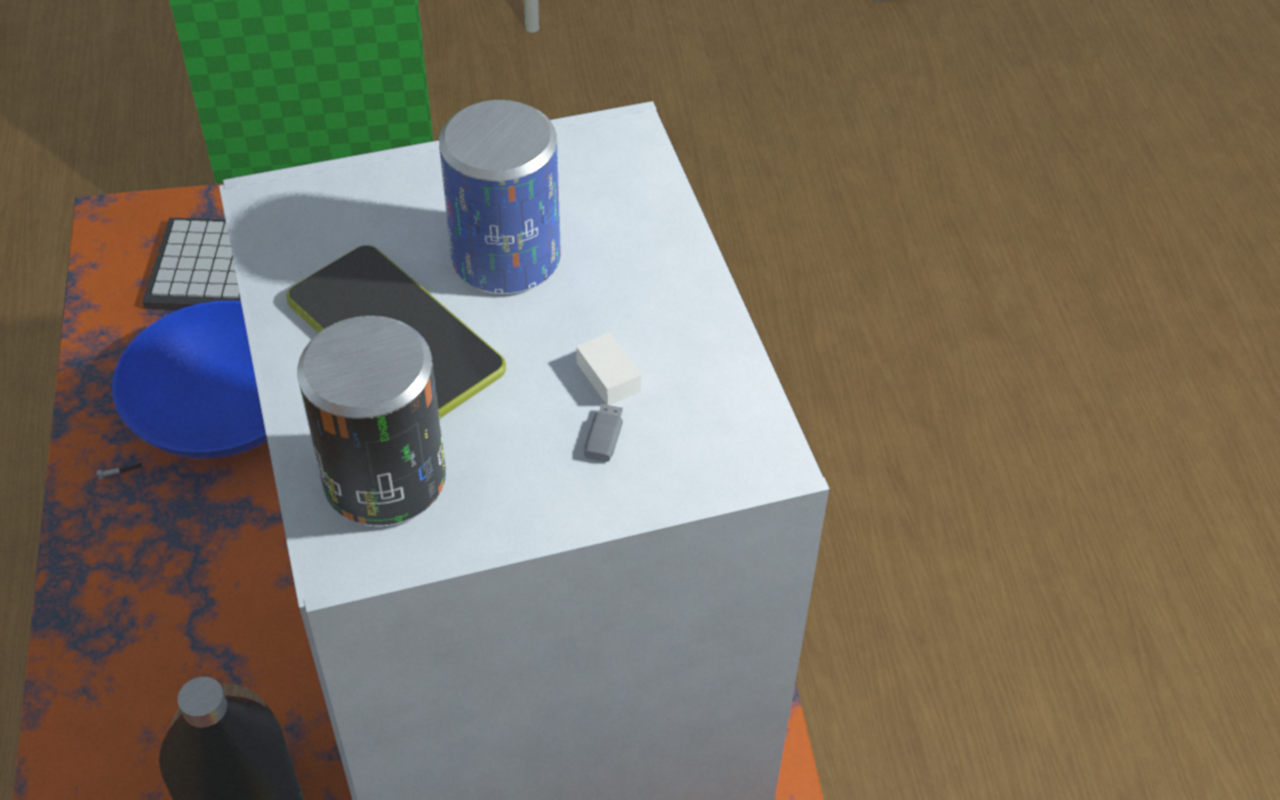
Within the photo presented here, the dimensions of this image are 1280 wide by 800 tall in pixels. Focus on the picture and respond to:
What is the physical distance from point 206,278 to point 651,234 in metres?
0.795

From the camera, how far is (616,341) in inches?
40.58

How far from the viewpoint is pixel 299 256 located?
1.098 m

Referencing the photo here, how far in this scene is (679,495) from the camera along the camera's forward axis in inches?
38.40

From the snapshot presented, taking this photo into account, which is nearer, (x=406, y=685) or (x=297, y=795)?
(x=406, y=685)

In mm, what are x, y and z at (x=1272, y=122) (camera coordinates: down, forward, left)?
(-534, 3125, -1217)

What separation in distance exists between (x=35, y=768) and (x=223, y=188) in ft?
1.917

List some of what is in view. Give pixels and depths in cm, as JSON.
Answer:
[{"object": "bowl", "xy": [192, 384], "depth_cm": 167.4}, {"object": "plug", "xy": [604, 433], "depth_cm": 99.3}]

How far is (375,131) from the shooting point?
8.387ft

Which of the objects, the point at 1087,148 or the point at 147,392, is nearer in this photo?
the point at 147,392

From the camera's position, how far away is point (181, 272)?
1758mm

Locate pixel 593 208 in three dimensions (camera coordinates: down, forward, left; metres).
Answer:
(-0.133, 1.131, 0.032)

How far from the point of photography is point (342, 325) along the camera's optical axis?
91.1 cm

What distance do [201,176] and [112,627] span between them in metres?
1.649

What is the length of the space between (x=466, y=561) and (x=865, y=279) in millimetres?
1989

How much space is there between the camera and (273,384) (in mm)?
1026

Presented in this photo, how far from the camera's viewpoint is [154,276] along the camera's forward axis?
1758 millimetres
